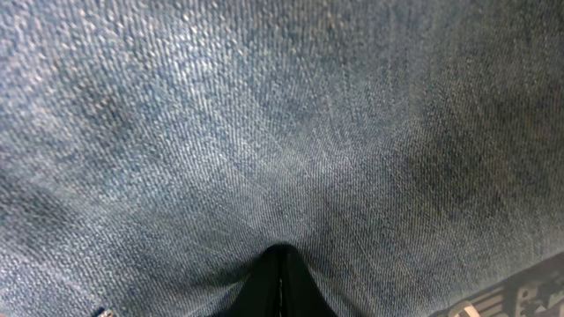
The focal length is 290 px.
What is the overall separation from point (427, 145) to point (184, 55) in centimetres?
7.6

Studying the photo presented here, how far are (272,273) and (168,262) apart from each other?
3.1cm

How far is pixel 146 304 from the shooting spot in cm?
8.3

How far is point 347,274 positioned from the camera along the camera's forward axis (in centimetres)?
10.0

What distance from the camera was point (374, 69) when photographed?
0.260 ft

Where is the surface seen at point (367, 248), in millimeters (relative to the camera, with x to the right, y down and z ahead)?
(29, 31, 99)

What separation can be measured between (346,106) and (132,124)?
56 millimetres

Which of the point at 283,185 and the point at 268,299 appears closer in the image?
the point at 268,299

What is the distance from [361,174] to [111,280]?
7.8cm

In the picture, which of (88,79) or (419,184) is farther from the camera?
(419,184)

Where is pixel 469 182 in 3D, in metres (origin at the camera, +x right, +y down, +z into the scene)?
(0.065, 0.008, 0.100)

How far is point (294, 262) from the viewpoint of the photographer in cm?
7.8

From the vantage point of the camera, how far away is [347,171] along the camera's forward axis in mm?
89

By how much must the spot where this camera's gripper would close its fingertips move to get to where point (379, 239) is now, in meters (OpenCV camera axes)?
(0.034, -0.006, 0.004)

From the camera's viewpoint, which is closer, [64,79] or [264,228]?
[64,79]

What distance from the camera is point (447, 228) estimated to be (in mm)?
103

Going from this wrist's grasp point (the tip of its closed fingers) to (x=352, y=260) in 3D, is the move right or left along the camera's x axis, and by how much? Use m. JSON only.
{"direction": "right", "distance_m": 0.025}

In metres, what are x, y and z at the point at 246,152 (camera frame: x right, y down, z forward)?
(-0.010, -0.002, 0.078)

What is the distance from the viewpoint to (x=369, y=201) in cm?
9.4

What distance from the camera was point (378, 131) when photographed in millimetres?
87

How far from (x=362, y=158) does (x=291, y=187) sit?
0.024m

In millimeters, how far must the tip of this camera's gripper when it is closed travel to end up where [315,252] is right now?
12

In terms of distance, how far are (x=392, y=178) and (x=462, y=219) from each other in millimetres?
36

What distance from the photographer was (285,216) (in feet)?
0.288
